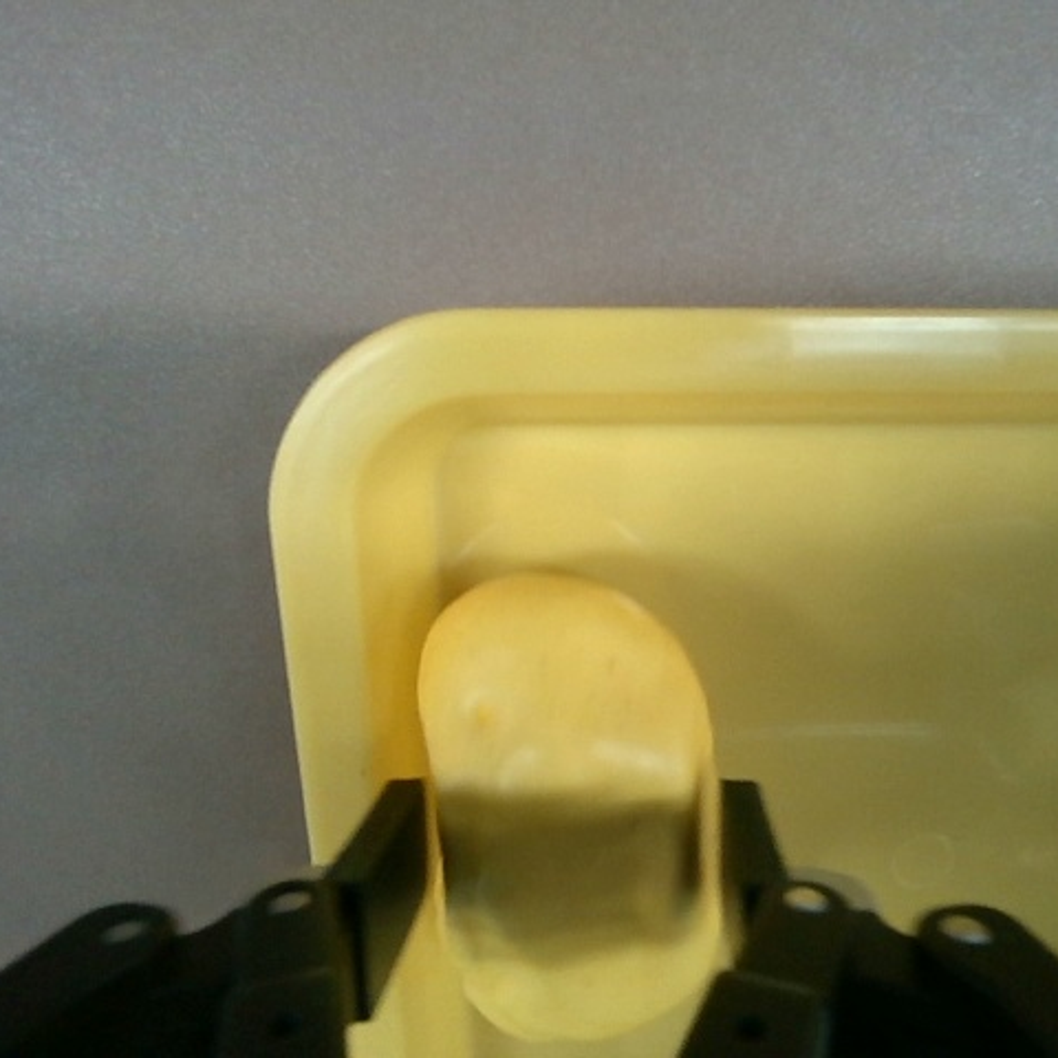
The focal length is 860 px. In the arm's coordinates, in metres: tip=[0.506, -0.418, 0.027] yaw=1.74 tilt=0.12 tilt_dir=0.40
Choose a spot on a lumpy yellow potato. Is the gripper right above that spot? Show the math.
Lumpy yellow potato: at (567, 732)
Going straight down, the gripper lands at: (572, 861)
Gap right in the picture ~ 0.001 m
Gap up in the picture ~ 0.031 m
Picture right, in the arm's axes = (cos(yaw), sin(yaw)) = (cos(1.74), sin(1.74)) = (-0.168, 0.986)
Picture up, in the arm's axes = (-sin(yaw), cos(yaw)) = (-0.986, -0.168)
Move = gap right * picture right + gap up * picture up = 0.001 * (-0.168, 0.986) + 0.031 * (-0.986, -0.168) = (-0.031, -0.004) m
New position = tip + move = (0.506, -0.418) + (-0.031, -0.004) = (0.475, -0.422) m
Length of the move = sqrt((-0.031)**2 + (-0.004)**2) = 0.031 m
Lined up (within 0.02 m)? 0.031 >= 0.02, so no
